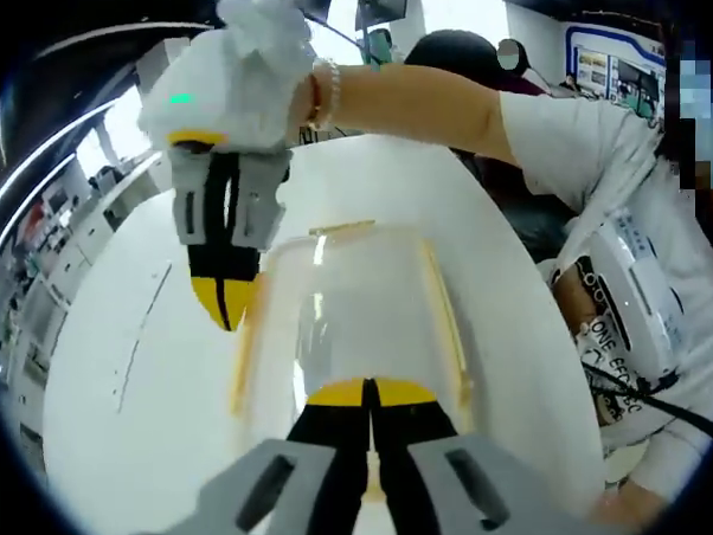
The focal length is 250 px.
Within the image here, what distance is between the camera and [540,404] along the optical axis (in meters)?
0.151

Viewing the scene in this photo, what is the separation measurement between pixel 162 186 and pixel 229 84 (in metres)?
3.060

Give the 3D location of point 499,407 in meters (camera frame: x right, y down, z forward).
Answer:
(0.120, 0.121, 0.162)

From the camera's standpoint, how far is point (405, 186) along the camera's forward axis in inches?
16.12

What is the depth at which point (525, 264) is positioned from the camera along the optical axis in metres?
0.256

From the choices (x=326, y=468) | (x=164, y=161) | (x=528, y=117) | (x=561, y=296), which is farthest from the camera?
(x=164, y=161)

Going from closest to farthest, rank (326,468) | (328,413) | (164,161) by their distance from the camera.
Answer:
1. (326,468)
2. (328,413)
3. (164,161)

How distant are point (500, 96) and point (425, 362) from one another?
300 millimetres

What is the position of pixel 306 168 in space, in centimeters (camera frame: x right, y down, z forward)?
(-11.6, -22.4, 52.9)

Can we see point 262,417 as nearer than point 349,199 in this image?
Yes

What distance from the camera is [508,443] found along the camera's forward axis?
0.138 metres

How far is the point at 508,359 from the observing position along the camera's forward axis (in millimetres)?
189

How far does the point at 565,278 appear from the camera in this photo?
21.6cm

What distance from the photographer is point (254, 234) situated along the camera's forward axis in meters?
0.145

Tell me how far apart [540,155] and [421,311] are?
21.7 centimetres

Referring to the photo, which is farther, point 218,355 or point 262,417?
point 218,355

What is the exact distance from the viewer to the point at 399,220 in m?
0.346

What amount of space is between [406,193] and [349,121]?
0.208m

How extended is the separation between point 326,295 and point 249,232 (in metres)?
0.147

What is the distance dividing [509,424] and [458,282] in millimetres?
160

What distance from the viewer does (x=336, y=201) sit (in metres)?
0.406

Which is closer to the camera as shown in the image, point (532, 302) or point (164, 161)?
point (532, 302)

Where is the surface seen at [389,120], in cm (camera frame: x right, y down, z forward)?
(3.0, -14.0, 20.6)
